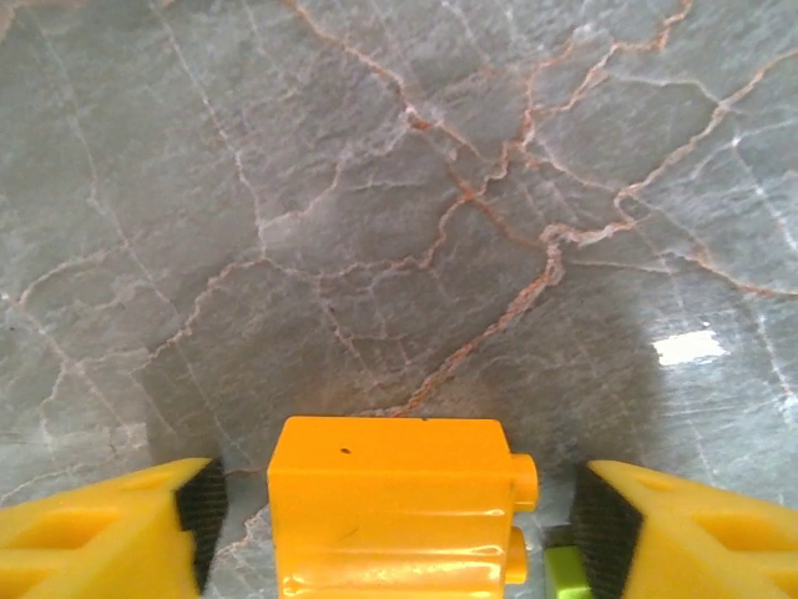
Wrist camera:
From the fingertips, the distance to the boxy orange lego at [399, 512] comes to 1.9 centimetres.
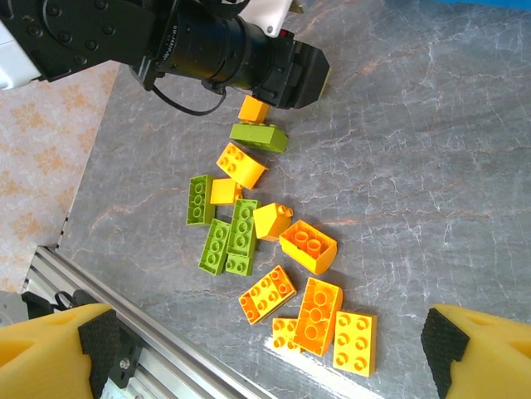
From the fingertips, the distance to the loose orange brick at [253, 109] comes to 34.8 centimetres.
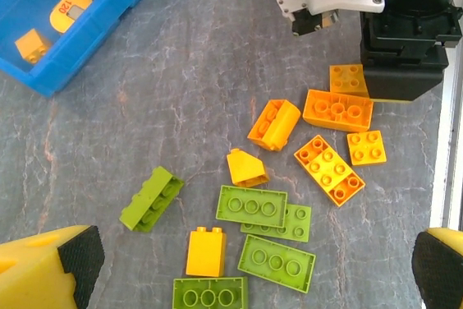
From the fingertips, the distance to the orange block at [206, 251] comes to 22.4 centimetres.
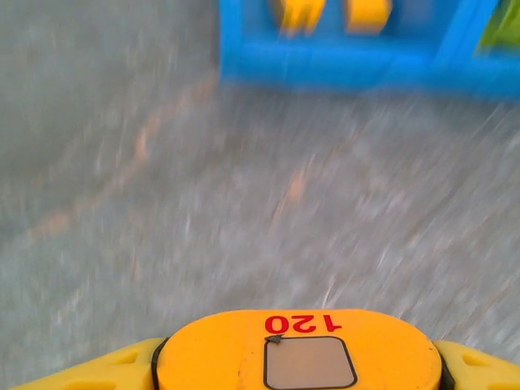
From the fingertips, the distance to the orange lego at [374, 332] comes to 2.3 centimetres.
